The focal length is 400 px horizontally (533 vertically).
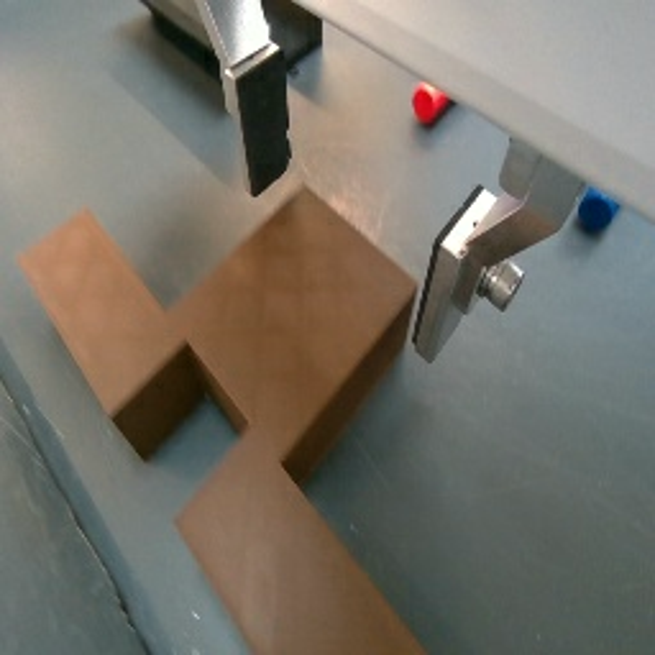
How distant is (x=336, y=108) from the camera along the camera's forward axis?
241 millimetres

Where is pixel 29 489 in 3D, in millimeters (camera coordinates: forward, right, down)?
(132, -97, 41)

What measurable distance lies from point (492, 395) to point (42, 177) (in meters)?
0.25

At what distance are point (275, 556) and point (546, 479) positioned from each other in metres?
0.10

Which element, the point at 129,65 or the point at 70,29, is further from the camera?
the point at 70,29

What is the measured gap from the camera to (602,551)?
0.14m

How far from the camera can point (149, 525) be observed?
141 mm

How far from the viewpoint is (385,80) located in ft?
0.83

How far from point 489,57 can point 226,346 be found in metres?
0.10

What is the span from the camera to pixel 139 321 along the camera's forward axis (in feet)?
0.46

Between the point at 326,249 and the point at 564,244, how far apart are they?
0.12 metres

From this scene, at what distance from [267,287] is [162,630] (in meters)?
0.09

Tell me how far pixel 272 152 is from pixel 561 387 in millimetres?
140

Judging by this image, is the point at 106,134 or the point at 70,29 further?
the point at 70,29

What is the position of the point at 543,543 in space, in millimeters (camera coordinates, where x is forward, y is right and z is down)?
(136, 77, 56)

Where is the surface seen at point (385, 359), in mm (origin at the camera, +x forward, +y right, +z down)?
(155, 25, 9)

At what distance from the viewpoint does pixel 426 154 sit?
0.729ft

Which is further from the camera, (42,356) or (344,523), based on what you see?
(42,356)

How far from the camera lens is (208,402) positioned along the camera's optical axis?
16.1cm

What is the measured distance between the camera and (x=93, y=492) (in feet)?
0.48

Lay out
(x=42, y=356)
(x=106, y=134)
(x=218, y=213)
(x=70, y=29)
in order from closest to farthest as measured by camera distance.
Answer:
(x=42, y=356) < (x=218, y=213) < (x=106, y=134) < (x=70, y=29)

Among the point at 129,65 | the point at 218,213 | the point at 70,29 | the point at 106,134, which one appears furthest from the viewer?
the point at 70,29

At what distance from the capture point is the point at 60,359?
170mm
